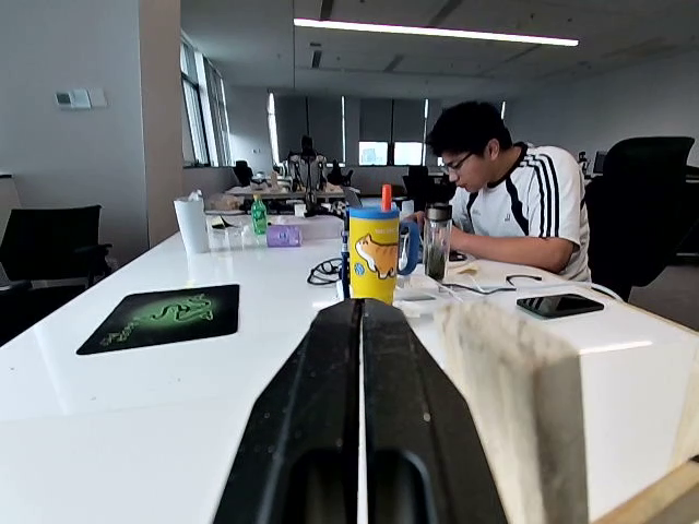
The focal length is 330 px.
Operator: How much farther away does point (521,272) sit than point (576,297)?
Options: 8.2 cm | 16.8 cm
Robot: 16.8 cm
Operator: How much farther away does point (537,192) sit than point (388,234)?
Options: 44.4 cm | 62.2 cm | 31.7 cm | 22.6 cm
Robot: 44.4 cm
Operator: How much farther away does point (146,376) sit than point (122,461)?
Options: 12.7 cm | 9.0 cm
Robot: 12.7 cm
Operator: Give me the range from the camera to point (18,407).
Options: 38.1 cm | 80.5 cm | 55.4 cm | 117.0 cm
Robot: 38.1 cm
